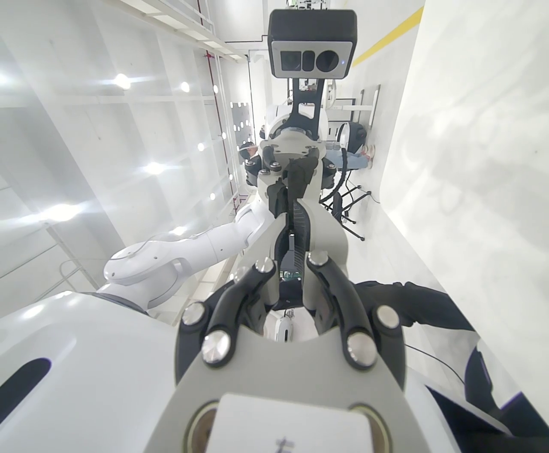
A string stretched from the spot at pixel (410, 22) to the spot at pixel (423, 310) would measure 2.33m.
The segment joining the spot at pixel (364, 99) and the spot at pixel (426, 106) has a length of 3.02m.
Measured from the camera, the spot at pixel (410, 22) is 1.69m away.
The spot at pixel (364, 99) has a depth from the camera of 2.81m.
